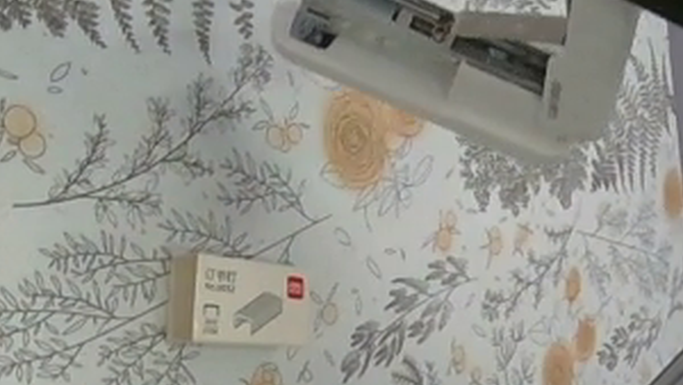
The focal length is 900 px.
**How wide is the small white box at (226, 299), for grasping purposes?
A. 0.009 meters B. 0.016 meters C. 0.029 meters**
C.

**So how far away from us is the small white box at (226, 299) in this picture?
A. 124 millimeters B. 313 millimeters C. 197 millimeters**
B.

